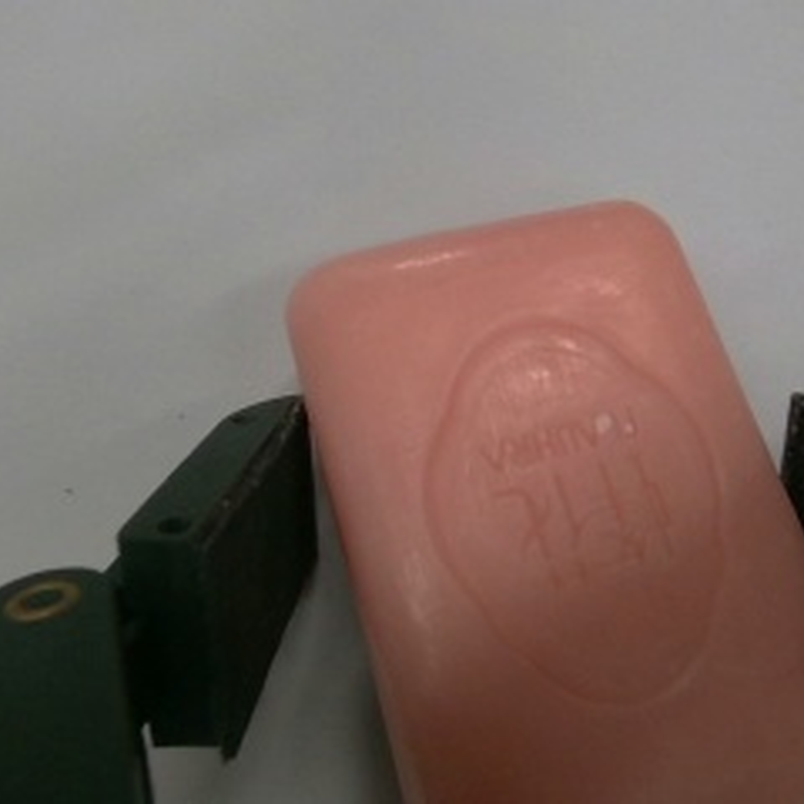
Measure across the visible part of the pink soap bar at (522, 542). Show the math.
Real size ≈ 4.7 cm
Edges: (355, 584), (775, 480)
Size in pixels = sqrt((775 - 355)^2 + (584 - 480)^2) = 433 px
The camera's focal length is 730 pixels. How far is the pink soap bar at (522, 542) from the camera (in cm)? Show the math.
Distance from the camera = focal length * real size / size in pixels = 730 * 4.7 / 433 = 7.9 cm
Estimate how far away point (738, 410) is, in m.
0.089
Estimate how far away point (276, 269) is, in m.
0.118
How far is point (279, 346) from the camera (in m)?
0.114
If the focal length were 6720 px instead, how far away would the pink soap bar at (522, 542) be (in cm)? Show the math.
Distance from the camera = focal length * real size / size in pixels = 6720 * 4.7 / 433 = 72.9 cm
